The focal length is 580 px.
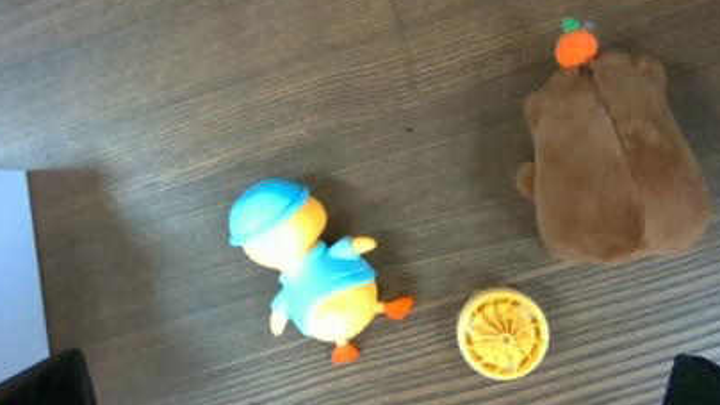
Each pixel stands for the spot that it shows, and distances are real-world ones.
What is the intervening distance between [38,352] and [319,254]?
0.20 m

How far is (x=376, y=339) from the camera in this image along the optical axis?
36.4 cm

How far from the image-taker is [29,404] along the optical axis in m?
0.08

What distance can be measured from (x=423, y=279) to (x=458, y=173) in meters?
0.07

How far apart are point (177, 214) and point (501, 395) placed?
23.3cm

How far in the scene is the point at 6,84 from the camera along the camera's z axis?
39.8cm

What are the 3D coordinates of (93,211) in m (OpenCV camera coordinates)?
(-0.176, 0.005, 0.390)

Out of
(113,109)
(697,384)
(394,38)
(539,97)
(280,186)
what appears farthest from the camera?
(113,109)

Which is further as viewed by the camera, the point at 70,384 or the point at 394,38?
the point at 394,38

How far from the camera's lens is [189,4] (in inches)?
14.93

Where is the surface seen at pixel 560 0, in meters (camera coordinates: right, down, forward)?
(0.124, -0.125, 0.345)

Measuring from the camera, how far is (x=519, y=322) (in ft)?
1.08

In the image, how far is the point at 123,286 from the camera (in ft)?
1.27

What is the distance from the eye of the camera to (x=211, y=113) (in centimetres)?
37.8

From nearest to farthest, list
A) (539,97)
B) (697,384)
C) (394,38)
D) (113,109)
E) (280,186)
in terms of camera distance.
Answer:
1. (697,384)
2. (539,97)
3. (280,186)
4. (394,38)
5. (113,109)

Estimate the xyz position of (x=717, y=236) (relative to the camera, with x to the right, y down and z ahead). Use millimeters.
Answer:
(212, 20, 334)

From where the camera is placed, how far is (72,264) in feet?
1.29

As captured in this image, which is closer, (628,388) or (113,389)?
(628,388)

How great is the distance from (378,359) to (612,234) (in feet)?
0.54

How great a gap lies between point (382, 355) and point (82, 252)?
0.683ft

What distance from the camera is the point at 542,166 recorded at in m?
0.30

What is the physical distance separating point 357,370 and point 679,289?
20.0cm

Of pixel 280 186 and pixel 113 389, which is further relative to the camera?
pixel 113 389
